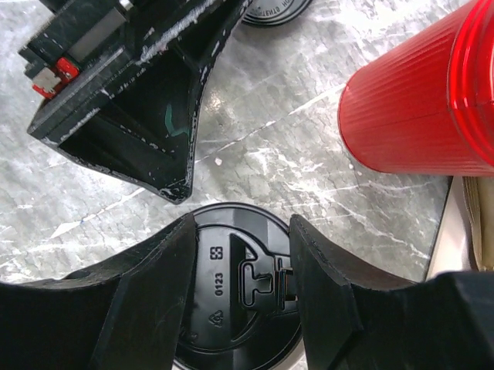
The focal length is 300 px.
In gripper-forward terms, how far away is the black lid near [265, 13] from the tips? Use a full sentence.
Measured along the approach axis, the fingertips are short of the black lid near [265, 13] by 18.8cm.
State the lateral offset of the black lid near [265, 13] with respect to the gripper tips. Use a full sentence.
The arm's lateral step to align the jaws with the black lid near [265, 13] is 1.4cm right.
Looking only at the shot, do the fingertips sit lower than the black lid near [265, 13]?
Yes.
